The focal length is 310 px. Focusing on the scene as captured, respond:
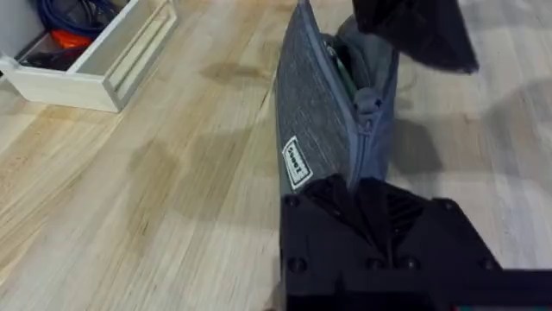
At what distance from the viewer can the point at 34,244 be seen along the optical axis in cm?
24.8

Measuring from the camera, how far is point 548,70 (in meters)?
0.365

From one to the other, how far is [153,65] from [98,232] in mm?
214

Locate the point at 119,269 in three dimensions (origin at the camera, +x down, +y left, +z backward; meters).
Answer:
(0.083, 0.116, -0.236)

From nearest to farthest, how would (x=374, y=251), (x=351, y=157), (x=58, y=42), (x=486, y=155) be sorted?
(x=374, y=251), (x=351, y=157), (x=486, y=155), (x=58, y=42)

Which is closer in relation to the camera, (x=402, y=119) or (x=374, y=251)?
(x=374, y=251)

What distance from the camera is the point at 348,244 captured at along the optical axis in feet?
0.369

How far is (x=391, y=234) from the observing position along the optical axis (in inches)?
4.55

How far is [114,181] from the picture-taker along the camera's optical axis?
28.2 cm

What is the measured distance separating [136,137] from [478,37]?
0.433m

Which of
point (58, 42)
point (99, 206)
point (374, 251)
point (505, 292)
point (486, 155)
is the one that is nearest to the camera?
point (505, 292)

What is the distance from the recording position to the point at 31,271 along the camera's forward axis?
9.28 inches

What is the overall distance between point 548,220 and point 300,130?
215 millimetres

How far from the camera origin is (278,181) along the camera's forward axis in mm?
280

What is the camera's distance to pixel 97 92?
313 mm

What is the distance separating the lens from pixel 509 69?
367 millimetres

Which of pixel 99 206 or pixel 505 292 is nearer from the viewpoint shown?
pixel 505 292

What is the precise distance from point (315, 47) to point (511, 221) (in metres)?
0.211

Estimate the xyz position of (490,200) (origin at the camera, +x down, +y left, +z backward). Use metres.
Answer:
(0.036, -0.184, -0.266)

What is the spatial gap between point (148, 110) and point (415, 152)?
274 mm

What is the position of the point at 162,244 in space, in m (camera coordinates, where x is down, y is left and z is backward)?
(0.068, 0.087, -0.247)

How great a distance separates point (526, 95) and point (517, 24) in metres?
0.147

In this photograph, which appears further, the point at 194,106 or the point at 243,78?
the point at 243,78
